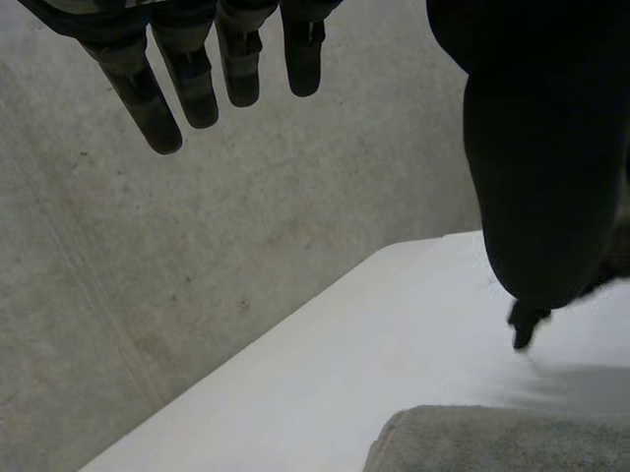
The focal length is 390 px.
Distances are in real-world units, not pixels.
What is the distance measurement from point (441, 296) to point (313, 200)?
1.300ft

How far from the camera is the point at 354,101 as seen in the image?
1018mm

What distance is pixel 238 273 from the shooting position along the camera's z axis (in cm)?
75.7

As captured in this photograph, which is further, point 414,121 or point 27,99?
point 414,121

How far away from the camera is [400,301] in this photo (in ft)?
2.145

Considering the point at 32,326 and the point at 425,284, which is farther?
the point at 425,284

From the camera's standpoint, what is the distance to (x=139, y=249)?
25.44 inches

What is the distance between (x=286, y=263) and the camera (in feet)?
2.726

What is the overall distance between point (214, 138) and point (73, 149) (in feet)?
0.802

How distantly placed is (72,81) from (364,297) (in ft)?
2.015

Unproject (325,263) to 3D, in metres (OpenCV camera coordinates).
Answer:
(0.022, 0.055, 0.899)

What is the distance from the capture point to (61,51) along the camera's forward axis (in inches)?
23.71

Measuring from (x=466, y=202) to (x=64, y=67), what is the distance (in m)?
1.169

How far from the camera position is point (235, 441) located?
18.32 inches

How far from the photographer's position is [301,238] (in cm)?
86.2

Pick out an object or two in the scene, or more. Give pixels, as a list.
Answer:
- towel (492, 441)

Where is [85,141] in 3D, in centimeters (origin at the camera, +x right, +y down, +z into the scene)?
(-36.8, -15.7, 61.1)

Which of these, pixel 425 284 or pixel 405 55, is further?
pixel 405 55
